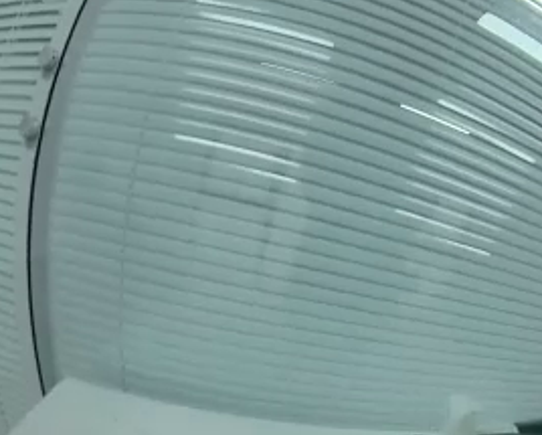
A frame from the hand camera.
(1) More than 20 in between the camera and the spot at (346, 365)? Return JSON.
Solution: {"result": false}
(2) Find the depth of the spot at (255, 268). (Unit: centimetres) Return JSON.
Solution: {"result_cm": 42.2}
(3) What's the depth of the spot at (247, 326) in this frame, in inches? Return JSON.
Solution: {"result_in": 16.8}
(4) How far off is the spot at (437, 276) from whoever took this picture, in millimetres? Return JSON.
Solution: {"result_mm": 379}
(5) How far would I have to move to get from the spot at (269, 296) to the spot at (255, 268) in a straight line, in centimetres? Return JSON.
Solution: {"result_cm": 4.3}
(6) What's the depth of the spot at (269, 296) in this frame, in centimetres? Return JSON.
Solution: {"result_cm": 42.0}
